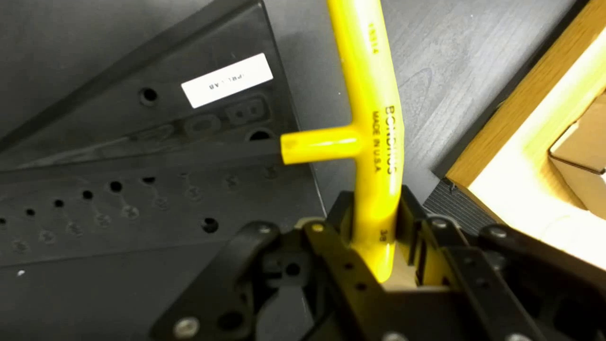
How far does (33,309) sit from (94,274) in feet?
0.144

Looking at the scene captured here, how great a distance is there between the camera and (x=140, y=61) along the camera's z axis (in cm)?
16.4

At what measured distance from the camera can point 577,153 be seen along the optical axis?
0.250 m

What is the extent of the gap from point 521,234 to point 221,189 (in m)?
0.146

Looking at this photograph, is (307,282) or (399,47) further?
(399,47)

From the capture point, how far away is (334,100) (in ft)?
0.754

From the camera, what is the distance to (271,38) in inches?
6.46

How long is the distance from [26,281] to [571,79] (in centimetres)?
39.0

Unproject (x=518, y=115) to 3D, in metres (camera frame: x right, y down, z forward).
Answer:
(0.158, -0.041, 0.258)

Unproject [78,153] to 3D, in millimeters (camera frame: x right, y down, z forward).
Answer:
(-112, -9, 172)

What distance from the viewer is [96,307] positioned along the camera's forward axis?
0.777 ft

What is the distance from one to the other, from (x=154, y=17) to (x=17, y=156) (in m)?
0.096

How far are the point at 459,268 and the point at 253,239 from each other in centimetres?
6.3

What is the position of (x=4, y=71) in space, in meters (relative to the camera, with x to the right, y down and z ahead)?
(-0.152, -0.050, 0.177)

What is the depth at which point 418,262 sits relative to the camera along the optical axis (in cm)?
14.1

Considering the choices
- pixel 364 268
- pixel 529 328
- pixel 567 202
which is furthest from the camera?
pixel 567 202

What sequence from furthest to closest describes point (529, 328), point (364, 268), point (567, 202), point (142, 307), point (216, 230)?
point (567, 202) → point (142, 307) → point (216, 230) → point (364, 268) → point (529, 328)

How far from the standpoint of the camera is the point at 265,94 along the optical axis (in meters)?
0.174

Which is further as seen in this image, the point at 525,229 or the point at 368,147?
the point at 525,229

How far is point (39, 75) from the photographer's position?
0.594 feet

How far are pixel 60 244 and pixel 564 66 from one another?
35.2 centimetres

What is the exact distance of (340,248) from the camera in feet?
0.346
